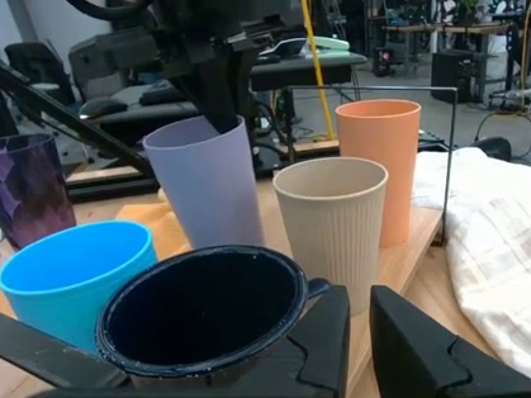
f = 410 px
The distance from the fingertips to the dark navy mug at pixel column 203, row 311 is 176 mm.
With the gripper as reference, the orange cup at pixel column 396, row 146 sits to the right.
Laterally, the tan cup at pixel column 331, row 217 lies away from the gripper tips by 7 mm left.
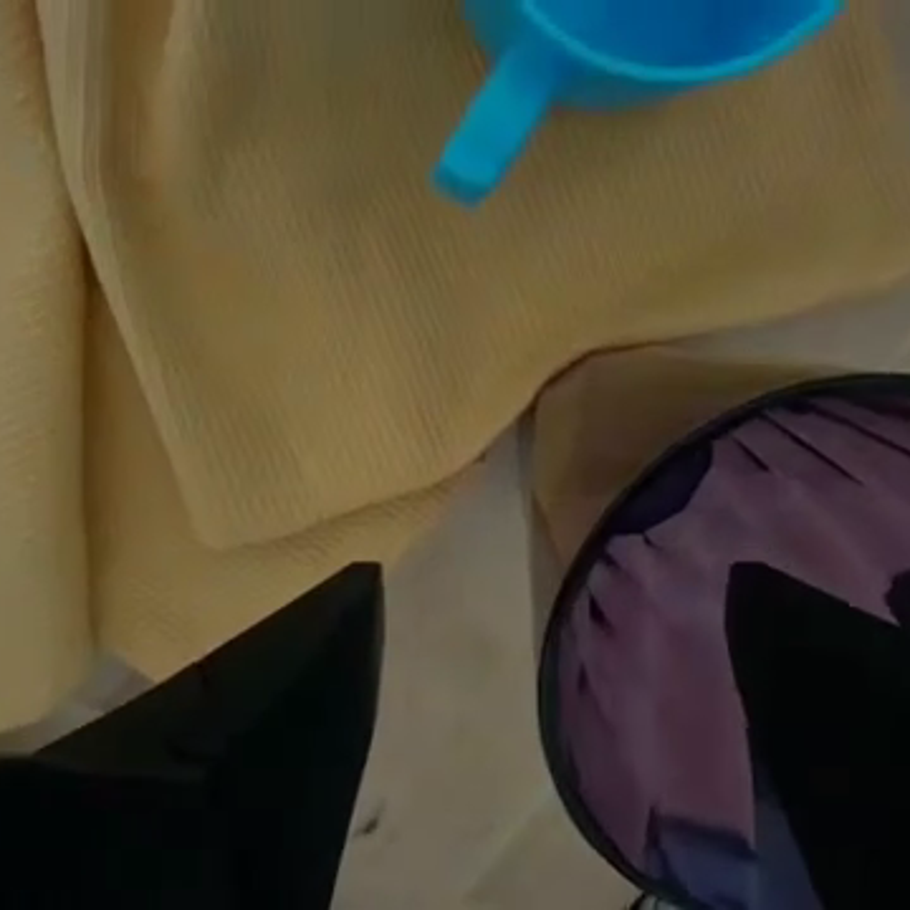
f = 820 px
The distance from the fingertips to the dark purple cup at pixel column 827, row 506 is 52 mm.
